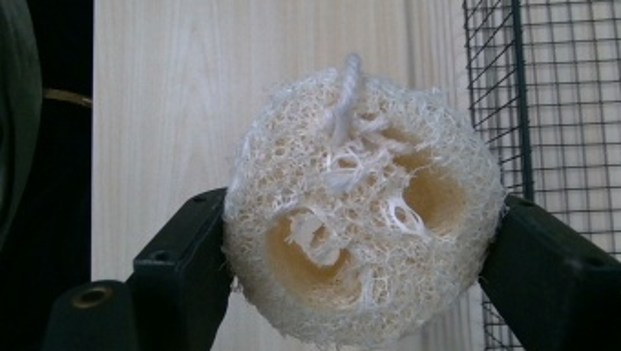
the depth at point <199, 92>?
about 26.1 centimetres
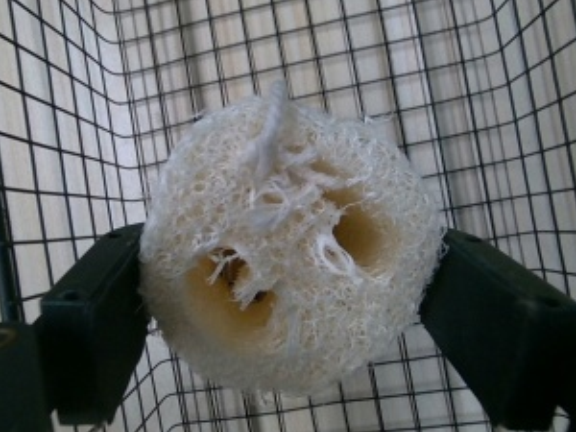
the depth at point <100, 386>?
about 6.6 centimetres
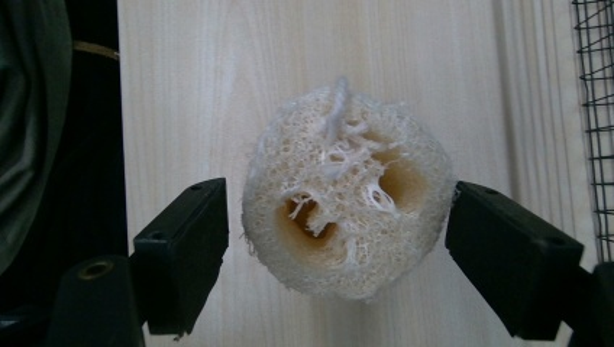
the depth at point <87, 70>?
about 28.5 centimetres
